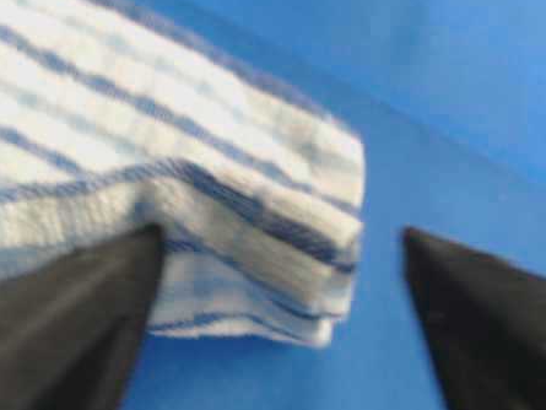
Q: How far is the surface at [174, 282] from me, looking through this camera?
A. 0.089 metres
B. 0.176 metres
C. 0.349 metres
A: B
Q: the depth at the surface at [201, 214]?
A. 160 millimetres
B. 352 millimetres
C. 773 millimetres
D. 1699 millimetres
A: A
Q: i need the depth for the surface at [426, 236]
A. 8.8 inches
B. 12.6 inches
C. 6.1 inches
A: C
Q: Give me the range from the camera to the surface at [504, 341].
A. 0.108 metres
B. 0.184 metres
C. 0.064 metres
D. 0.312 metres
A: A
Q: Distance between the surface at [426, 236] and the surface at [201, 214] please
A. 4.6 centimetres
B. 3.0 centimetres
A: A
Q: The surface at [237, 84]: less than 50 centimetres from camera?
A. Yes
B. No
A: A
